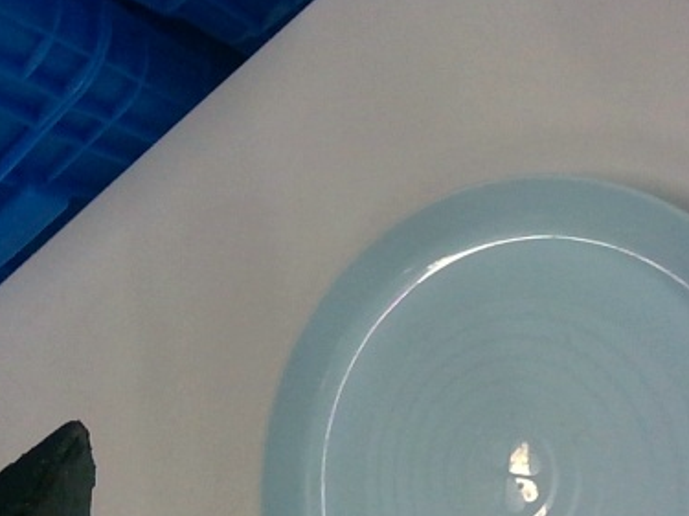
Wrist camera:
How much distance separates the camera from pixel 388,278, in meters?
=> 0.285 m
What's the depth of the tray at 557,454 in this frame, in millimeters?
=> 224 mm
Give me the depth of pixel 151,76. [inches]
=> 16.2 in
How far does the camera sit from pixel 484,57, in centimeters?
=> 29.2 cm
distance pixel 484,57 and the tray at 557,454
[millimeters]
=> 154 mm
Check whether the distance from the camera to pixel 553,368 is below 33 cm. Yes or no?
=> Yes
